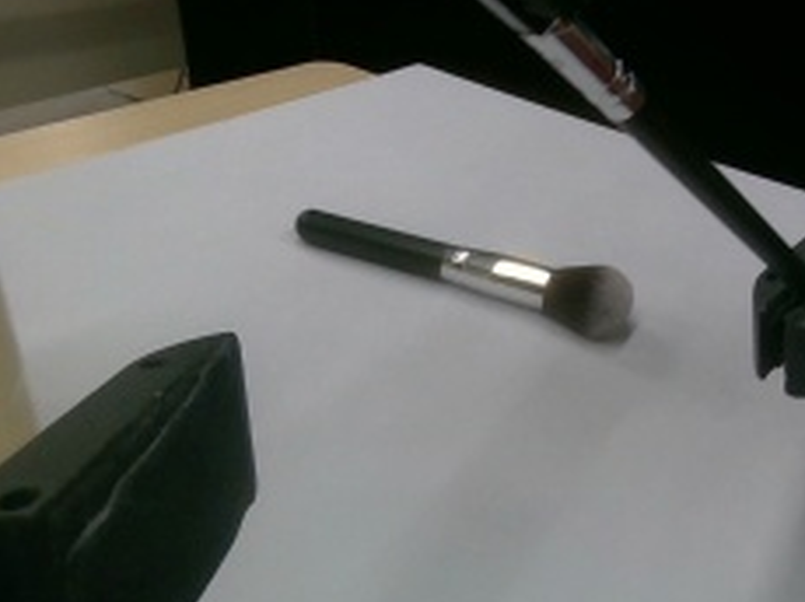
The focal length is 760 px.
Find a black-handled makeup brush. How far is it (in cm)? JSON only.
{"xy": [579, 295], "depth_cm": 33.1}
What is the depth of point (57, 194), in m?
0.377
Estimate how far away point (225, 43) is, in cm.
134.1
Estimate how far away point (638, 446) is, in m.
0.285
